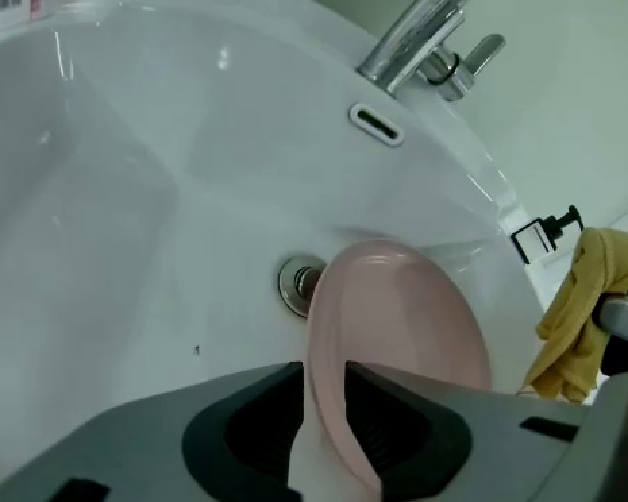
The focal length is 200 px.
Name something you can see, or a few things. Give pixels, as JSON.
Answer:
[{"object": "sink", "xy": [91, 209]}, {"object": "plate", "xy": [409, 319]}]

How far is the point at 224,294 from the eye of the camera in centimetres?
14.4

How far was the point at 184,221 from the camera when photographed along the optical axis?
0.491 feet

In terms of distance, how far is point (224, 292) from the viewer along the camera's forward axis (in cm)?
14.5

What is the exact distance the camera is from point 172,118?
127mm

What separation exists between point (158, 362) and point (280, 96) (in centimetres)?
20.0

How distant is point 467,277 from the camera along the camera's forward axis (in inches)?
11.00

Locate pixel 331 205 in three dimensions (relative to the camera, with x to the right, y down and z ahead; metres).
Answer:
(0.017, -0.044, 0.196)

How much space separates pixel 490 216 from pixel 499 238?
58 mm

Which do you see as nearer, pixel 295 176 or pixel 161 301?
pixel 161 301

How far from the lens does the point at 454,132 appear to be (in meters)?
0.226

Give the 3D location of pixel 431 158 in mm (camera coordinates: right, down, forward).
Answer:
(112, -91, 171)

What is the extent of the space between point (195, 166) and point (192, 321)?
12.5cm

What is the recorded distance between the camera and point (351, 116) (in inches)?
5.69

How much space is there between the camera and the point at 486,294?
0.256 m

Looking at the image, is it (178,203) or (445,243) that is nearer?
(178,203)

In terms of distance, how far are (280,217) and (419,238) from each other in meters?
0.173

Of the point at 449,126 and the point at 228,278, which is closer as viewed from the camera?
the point at 228,278
